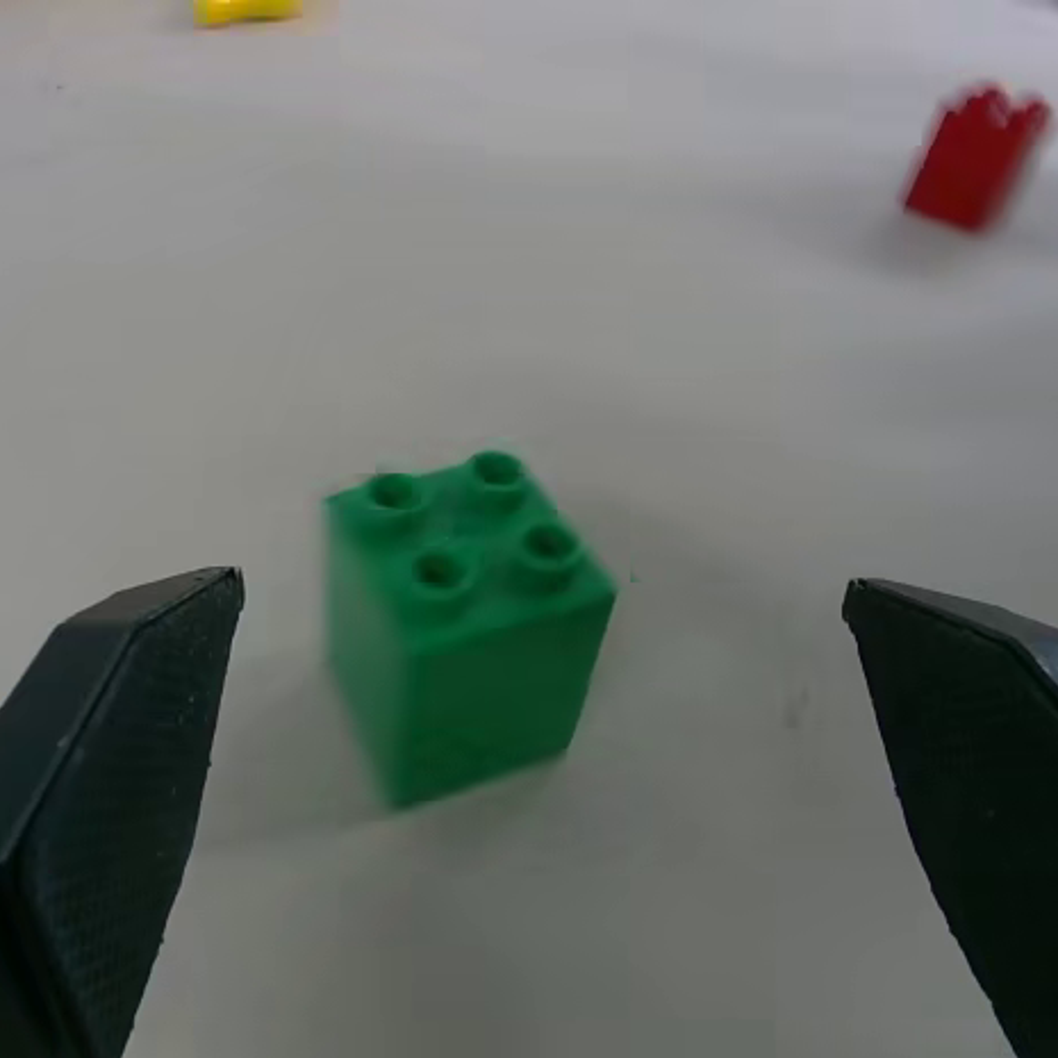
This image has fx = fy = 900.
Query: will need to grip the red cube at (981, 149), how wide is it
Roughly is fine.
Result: Around 3 cm
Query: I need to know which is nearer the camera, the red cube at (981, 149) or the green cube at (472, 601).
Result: The green cube
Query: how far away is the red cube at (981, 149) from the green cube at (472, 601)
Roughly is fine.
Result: Around 29 cm
